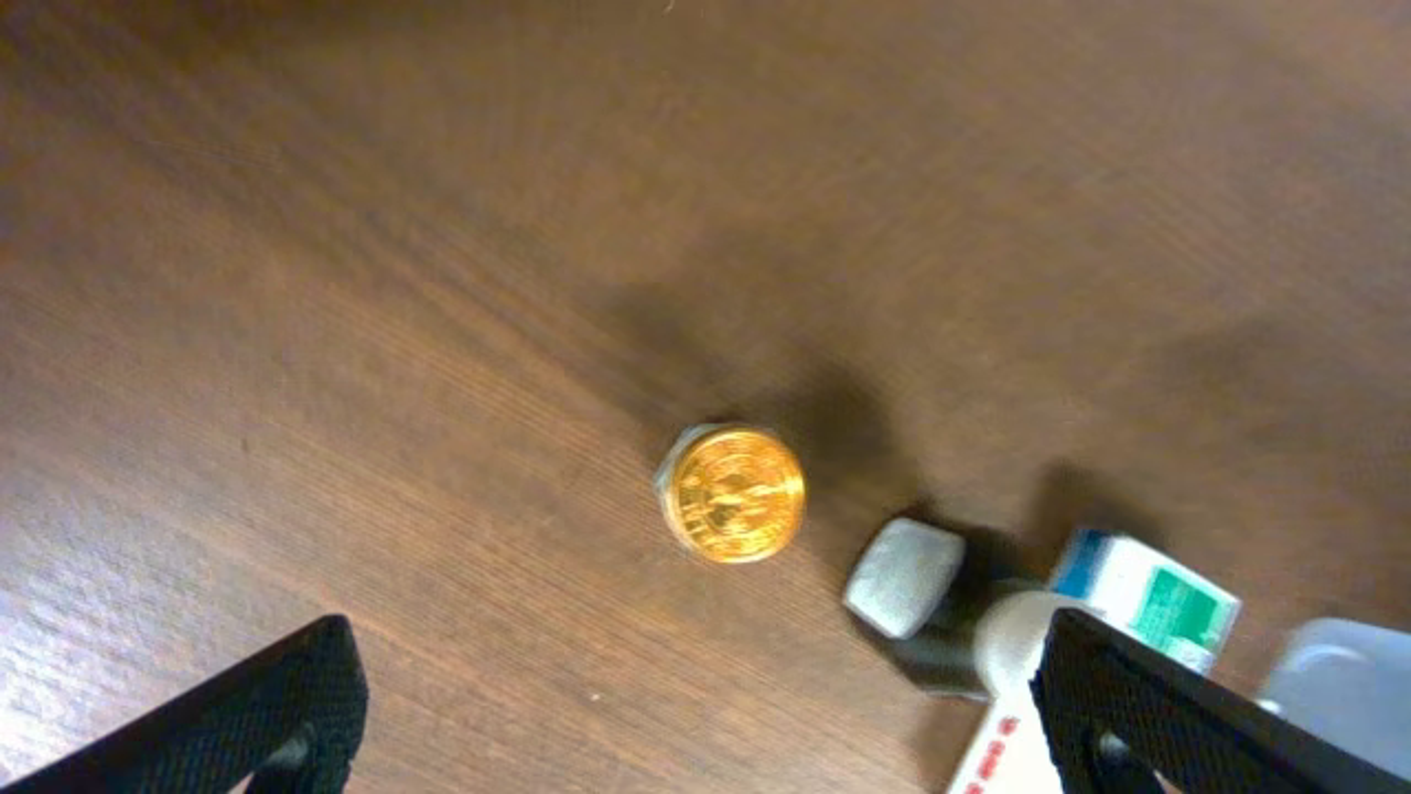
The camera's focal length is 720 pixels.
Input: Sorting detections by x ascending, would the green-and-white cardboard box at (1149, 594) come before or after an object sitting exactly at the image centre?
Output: after
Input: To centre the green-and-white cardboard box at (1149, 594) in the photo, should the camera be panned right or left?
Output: right
